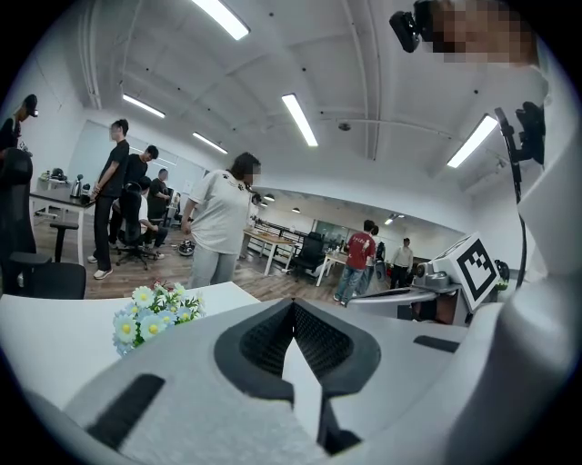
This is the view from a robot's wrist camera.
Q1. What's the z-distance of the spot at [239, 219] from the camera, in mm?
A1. About 1014 millimeters.

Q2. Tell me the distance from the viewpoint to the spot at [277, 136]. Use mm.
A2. About 3723 millimeters.

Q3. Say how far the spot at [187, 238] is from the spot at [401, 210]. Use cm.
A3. About 554.6 centimeters.

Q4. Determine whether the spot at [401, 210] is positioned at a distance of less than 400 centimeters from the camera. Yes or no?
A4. Yes.

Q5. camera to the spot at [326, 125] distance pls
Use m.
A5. About 2.701 meters.

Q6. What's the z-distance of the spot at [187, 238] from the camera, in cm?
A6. About 329.8 centimeters.

